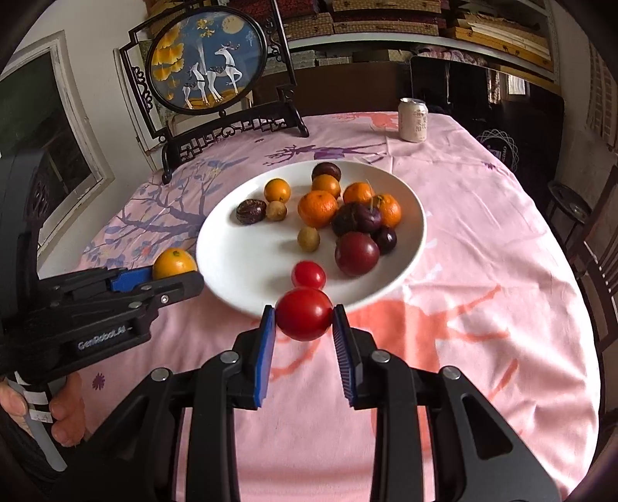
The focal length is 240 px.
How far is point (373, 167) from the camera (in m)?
0.298
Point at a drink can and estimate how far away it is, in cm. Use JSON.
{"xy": [413, 110], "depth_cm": 37.7}
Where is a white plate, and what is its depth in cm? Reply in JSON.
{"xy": [245, 265], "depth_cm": 25.5}
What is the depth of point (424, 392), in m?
0.065
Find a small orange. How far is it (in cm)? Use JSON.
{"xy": [318, 206], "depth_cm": 25.6}
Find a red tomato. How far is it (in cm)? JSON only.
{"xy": [303, 312], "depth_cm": 11.6}
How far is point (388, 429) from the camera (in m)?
0.047
